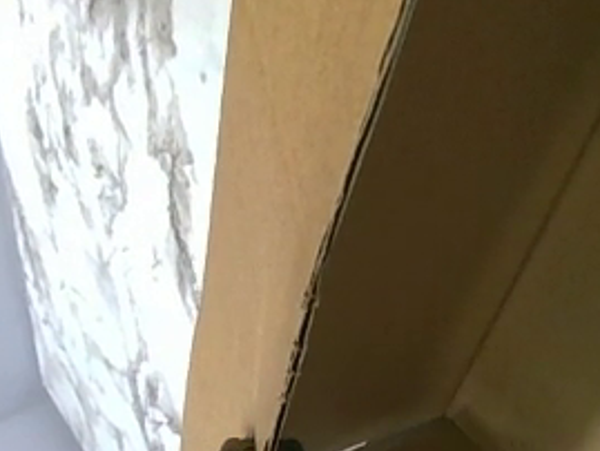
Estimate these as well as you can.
The distance from the raised wall at pixel (x=266, y=144) to the spot at (x=119, y=155) is 0.33 m.
The estimated depth of the raised wall at pixel (x=266, y=144) from the camera is 0.12 m.
Along the camera's viewing axis, the spot at (x=85, y=269) is 0.58 m out.
In this image, the depth of the spot at (x=148, y=275) is roughly 0.48 m.
Of the spot at (x=21, y=27) and the spot at (x=195, y=295), the one with the larger depth is the spot at (x=21, y=27).
